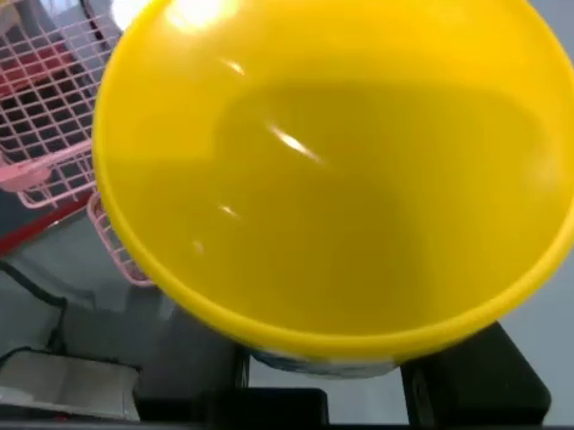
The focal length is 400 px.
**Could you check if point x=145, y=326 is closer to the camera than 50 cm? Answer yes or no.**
No

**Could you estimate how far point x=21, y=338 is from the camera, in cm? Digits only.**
97.3

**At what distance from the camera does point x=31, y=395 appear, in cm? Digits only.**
73.4

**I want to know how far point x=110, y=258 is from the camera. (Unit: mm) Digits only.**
1045

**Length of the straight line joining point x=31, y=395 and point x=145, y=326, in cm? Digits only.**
31.0

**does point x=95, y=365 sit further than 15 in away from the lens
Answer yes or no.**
Yes

